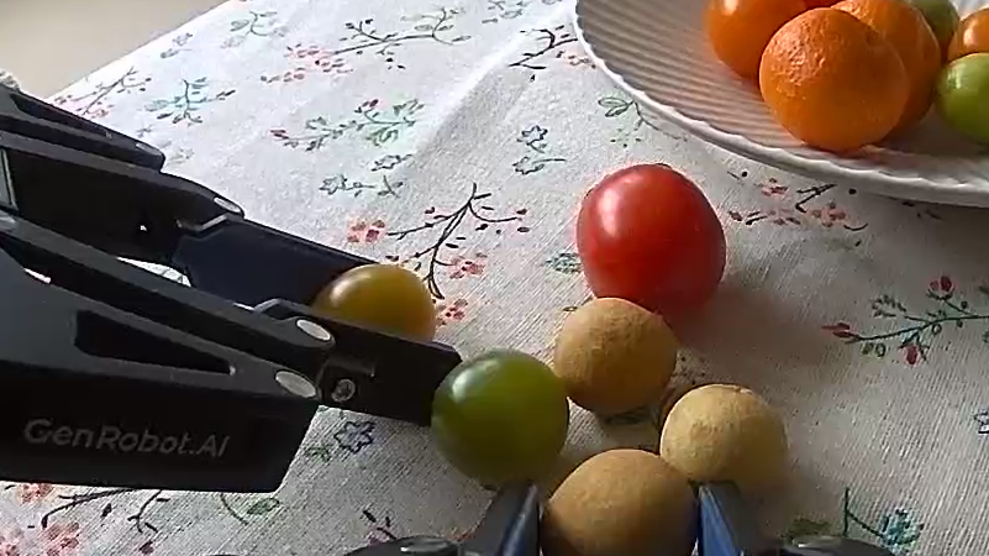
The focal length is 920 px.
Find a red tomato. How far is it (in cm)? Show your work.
Pixel: (647, 227)
Edges: (578, 214), (724, 259)
Span in pixels = √((724 − 578)² + (259 − 214)²) = 153 px
True span ≈ 3.4 cm
Depth = focal length × true span ÷ span in pixels = 920 × 3.4 ÷ 153 = 20.4 cm
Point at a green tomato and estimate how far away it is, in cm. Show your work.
Pixel: (503, 407)
Edges: (433, 430), (566, 405)
Span in pixels = √((566 − 433)² + (430 − 405)²) = 135 px
True span ≈ 2.6 cm
Depth = focal length × true span ÷ span in pixels = 920 × 2.6 ÷ 135 = 17.7 cm
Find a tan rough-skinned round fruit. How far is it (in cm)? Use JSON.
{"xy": [620, 523], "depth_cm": 13.1}
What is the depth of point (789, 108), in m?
0.213
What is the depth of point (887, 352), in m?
0.201
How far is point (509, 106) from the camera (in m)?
0.290
